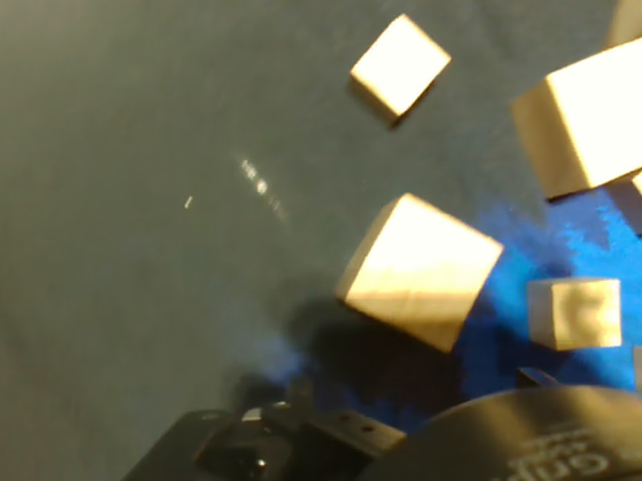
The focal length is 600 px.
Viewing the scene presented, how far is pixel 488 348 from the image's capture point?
0.30m

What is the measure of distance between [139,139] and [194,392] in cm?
12.3

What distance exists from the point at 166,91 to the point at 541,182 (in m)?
0.19

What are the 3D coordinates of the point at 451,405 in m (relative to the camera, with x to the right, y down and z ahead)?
(0.063, 0.080, 0.295)

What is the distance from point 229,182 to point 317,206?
44 millimetres

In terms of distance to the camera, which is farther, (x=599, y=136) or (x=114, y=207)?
(x=114, y=207)

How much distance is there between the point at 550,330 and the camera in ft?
0.90

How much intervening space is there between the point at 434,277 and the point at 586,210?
10.6 cm

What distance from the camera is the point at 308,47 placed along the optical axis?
293 mm

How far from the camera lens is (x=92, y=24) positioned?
0.29m

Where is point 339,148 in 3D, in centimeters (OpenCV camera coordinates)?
(0.9, -4.4, 29.3)

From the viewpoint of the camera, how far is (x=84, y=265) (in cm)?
28.5

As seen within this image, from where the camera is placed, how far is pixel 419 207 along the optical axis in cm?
24.5

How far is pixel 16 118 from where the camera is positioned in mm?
284

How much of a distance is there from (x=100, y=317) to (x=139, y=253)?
35mm

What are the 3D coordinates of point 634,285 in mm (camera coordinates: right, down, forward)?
(154, 22, 302)

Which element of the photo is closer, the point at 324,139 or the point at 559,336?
the point at 559,336

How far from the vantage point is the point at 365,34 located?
0.29m

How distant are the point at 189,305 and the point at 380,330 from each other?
9.3cm

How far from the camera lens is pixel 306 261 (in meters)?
0.29
